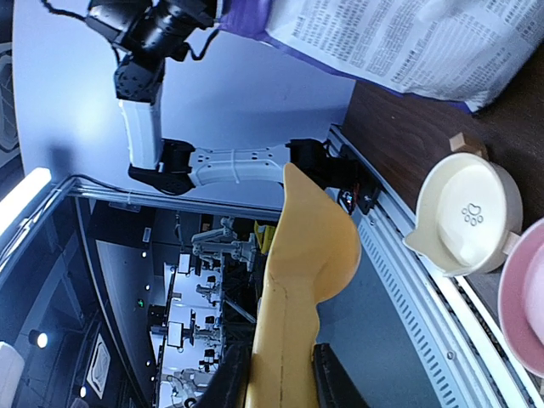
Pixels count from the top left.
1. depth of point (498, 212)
approximately 0.220 m
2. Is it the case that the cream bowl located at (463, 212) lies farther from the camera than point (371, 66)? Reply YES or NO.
YES
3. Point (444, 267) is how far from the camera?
approximately 0.264 m
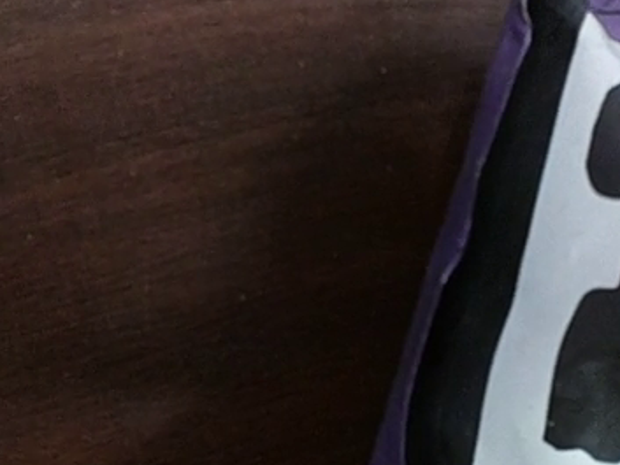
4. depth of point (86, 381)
approximately 0.108 m
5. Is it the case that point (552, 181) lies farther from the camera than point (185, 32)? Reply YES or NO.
NO
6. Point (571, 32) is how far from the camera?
approximately 0.095 m
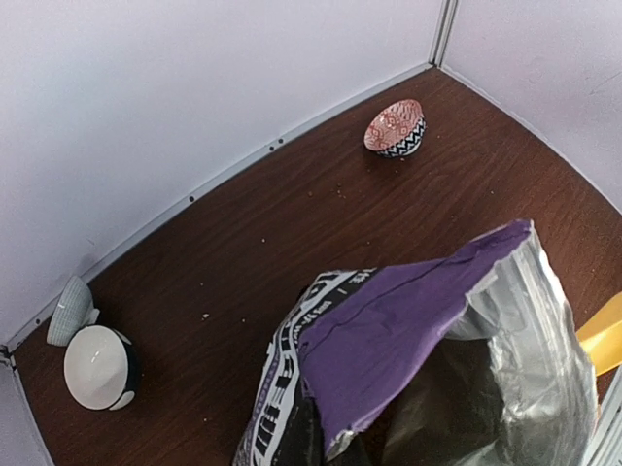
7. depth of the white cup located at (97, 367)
approximately 0.357 m
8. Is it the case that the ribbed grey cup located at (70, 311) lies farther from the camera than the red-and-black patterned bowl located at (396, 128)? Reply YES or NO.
NO
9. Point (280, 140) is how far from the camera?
approximately 0.593 m
